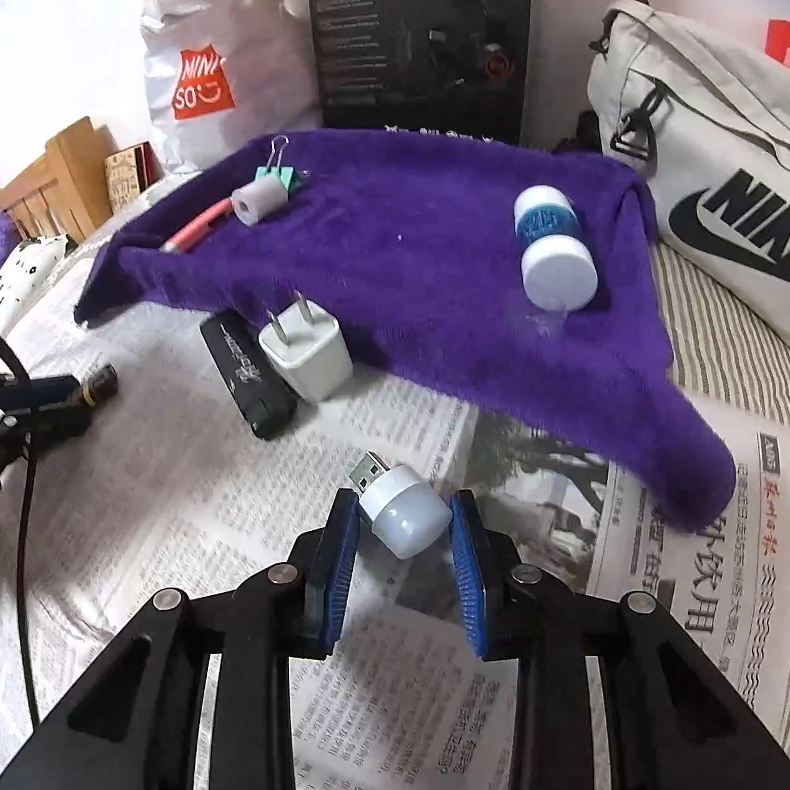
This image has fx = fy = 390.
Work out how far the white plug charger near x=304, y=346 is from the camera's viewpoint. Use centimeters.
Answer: Its depth is about 14 cm.
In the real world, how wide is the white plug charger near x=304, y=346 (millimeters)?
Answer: The white plug charger near x=304, y=346: about 29 mm.
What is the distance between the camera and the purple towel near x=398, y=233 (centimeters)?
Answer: It's roughly 22 cm from the lens.
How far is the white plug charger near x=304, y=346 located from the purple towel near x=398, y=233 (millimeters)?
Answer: roughly 120 mm
